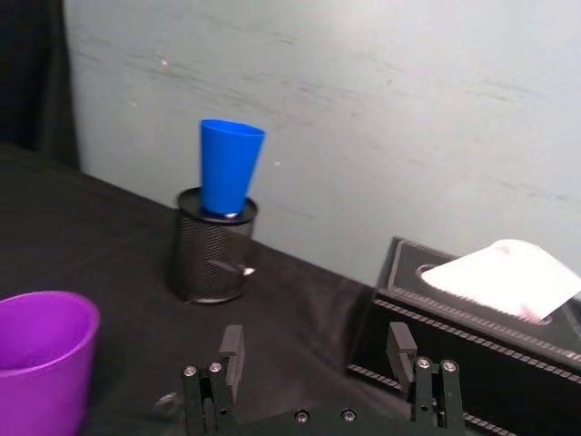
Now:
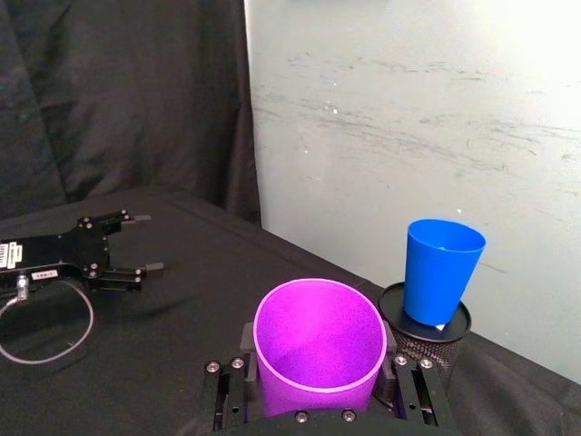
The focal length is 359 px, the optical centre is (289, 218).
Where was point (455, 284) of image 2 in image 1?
[241, 170]
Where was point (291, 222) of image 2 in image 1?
[118, 183]
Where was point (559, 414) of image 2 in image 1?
[330, 295]
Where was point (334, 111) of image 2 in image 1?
[163, 62]
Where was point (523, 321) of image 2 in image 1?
[326, 259]
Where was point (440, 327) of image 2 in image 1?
[230, 215]
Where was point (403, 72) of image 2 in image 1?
[229, 28]
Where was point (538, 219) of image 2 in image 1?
[335, 168]
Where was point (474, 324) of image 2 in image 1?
hidden
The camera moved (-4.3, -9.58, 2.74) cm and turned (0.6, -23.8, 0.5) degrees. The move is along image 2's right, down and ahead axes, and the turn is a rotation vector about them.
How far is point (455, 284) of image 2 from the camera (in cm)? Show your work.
Match in image 1: (241, 170)
Lens distortion: small
Corrected for the turn = (241, 170) rotated by (-0.6, 23.8, -0.5) degrees = (393, 172)
Shift in y = 172 - 284 = -112 px
Pixels from centre = 172 - 218 = -46 px
Depth = (focal length * move down - pixels from centre * move ahead) / shift = (359 * (-9.58) - (-46) * 2.74) / (-112) = (-3439.22 - (-126.04)) / (-112) = -3313.18 / (-112) = 29.6 cm
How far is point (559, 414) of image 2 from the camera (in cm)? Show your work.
Match in image 1: (330, 295)
Lens distortion: small
Corrected for the turn = (330, 295) rotated by (-0.6, 23.8, -0.5) degrees = (500, 310)
Shift in y = 310 - 414 = -104 px
Pixels from centre = 310 - 218 = 92 px
Depth = (focal length * move down - pixels from centre * move ahead) / shift = (359 * (-9.58) - 92 * 2.74) / (-104) = (-3439.22 - 252.08) / (-104) = -3691.3 / (-104) = 35.5 cm
